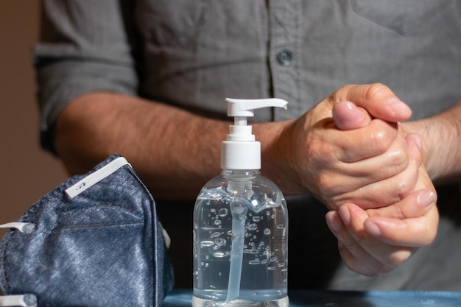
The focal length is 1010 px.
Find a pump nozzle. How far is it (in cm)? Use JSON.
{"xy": [242, 134], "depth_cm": 76.0}
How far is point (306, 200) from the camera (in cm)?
98.1
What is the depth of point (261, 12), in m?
0.996
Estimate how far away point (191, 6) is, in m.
1.023
